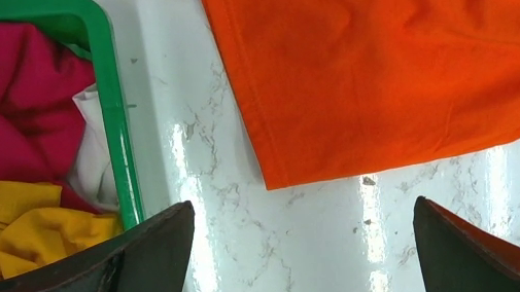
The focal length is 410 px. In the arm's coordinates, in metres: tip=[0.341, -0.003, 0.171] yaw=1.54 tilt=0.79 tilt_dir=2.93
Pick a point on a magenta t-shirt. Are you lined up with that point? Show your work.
Magenta t-shirt: at (23, 105)
Where the gripper would land, going straight down: (269, 162)
Offset right in the image ~ -0.147 m
Offset up in the image ~ 0.041 m
Image right, in the arm's axes = (cos(yaw), sin(yaw)) = (cos(1.54), sin(1.54)) = (0.031, 1.000)
Image up, in the arm's axes = (-sin(yaw), cos(yaw)) = (-1.000, 0.031)
Move = offset right * image right + offset up * image up = -0.147 * (0.031, 1.000) + 0.041 * (-1.000, 0.031) = (-0.046, -0.146) m
New position = tip + move = (0.341, -0.003) + (-0.046, -0.146) = (0.295, -0.149) m
Length of the move = sqrt((-0.046)**2 + (-0.146)**2) = 0.153 m
Lined up (within 0.02 m)? 0.153 >= 0.02, so no
